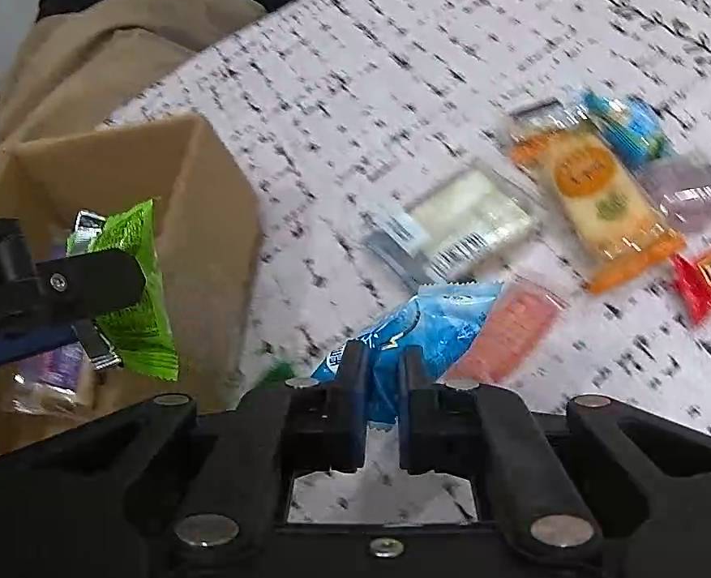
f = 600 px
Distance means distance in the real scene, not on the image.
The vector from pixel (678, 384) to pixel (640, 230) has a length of 7.0 centimetres.
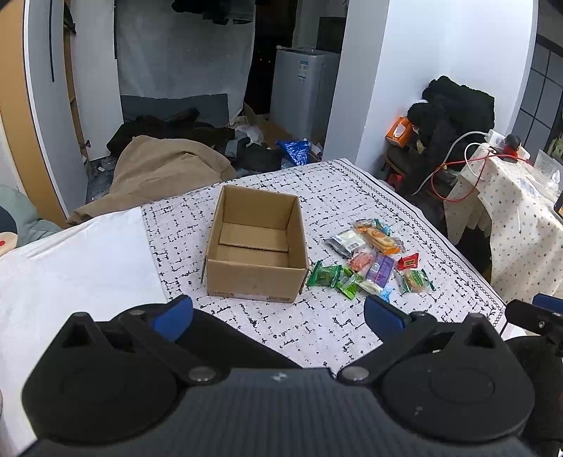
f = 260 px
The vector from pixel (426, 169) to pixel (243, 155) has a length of 110.7 centimetres.
